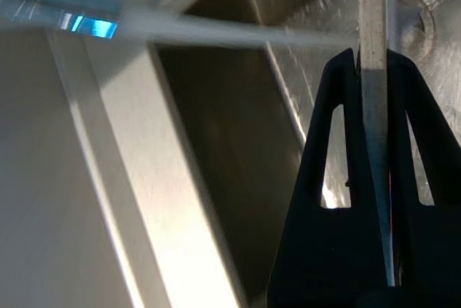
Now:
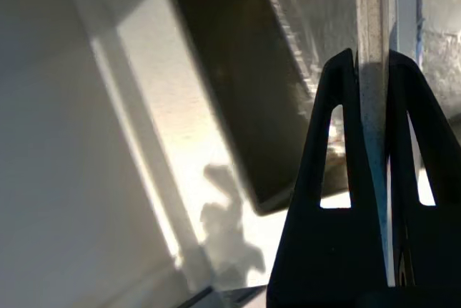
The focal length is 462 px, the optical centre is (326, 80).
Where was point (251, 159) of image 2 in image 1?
[238, 246]
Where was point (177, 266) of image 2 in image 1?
out of view
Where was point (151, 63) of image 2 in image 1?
[135, 132]
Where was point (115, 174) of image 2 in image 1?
[89, 259]
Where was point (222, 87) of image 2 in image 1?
[212, 163]
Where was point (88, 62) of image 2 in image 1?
[66, 129]
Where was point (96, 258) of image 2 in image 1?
out of view
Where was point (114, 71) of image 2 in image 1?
[94, 140]
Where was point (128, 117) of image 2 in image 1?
[107, 192]
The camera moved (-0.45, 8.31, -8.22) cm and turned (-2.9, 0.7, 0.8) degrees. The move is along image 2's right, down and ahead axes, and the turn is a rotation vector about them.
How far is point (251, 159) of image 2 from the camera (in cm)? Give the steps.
Match in image 1: (238, 246)
Lens distortion: small
Without the rotation = (238, 246) rotated by (2.9, -0.7, -0.8) degrees = (236, 222)
Shift in y = 222 - 159 = 63 px
Pixels from centre = 222 - 80 = 142 px
Depth = (focal length * move down - pixels from centre * move ahead) / shift = (462 * 8.31 - 142 * (-8.22)) / 63 = (3839.22 - (-1167.24)) / 63 = 5006.46 / 63 = 79.5 cm
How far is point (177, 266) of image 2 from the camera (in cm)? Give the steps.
Match in image 1: out of view, so can't triangulate
Estimated depth ~ 81.8 cm
